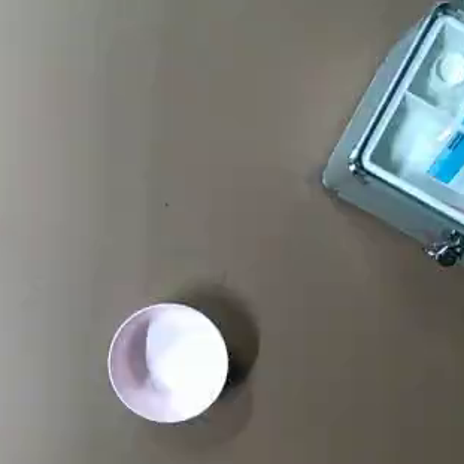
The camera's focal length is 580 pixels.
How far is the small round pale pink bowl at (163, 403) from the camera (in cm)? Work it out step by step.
True size ≈ 12.1 cm
Edge pixels: (167, 303), (167, 422)
Apparent size = 422 − 303 = 119 px
Distance = focal length × true size / apparent size = 580 × 12.1 / 119 = 59.0 cm
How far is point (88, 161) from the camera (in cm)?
59.6
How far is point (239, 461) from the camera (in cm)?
62.4
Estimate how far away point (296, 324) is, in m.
0.610
